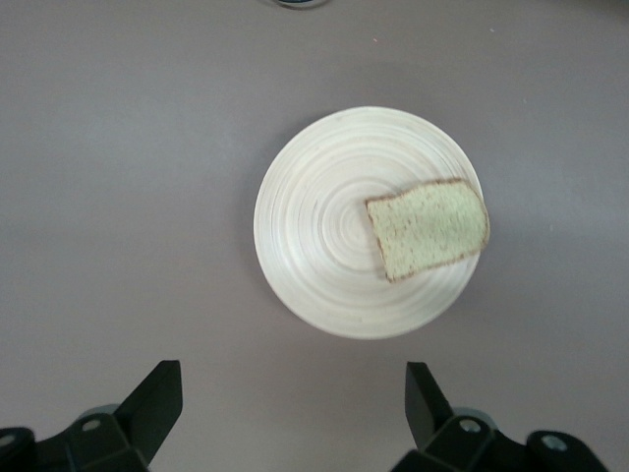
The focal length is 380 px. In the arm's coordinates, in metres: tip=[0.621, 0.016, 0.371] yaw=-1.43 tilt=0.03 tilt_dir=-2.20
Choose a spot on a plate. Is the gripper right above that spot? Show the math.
Plate: pixel (325, 227)
Going straight down, the gripper lands at: (303, 256)
Gap right in the picture ≈ 0.032 m
Gap up in the picture ≈ 0.038 m
Picture right, in the arm's axes = (cos(yaw), sin(yaw)) = (cos(-1.43), sin(-1.43)) = (0.140, -0.990)
Picture up, in the arm's axes = (-sin(yaw), cos(yaw)) = (0.990, 0.140)
Move = gap right * picture right + gap up * picture up = 0.032 * (0.140, -0.990) + 0.038 * (0.990, 0.140) = (0.042, -0.026) m
Goal = tip + move = (0.621, 0.016) + (0.042, -0.026) = (0.663, -0.010) m
Length of the move = sqrt(0.042^2 + (-0.026)^2) = 0.049 m
Lined up (within 0.02 m)? 0.049 >= 0.02, so no
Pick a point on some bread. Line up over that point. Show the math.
Bread: pixel (429, 229)
Going straight down, the gripper lands at: (303, 256)
Gap right in the picture ≈ 0.166 m
Gap up in the picture ≈ 0.035 m
Picture right, in the arm's axes = (cos(yaw), sin(yaw)) = (cos(-1.43), sin(-1.43)) = (0.140, -0.990)
Picture up, in the arm's axes = (-sin(yaw), cos(yaw)) = (0.990, 0.140)
Move = gap right * picture right + gap up * picture up = 0.166 * (0.140, -0.990) + 0.035 * (0.990, 0.140) = (0.058, -0.159) m
Goal = tip + move = (0.621, 0.016) + (0.058, -0.159) = (0.679, -0.143) m
Length of the move = sqrt(0.058^2 + (-0.159)^2) = 0.169 m
Lined up already (within 0.02 m)? 0.169 >= 0.02, so no
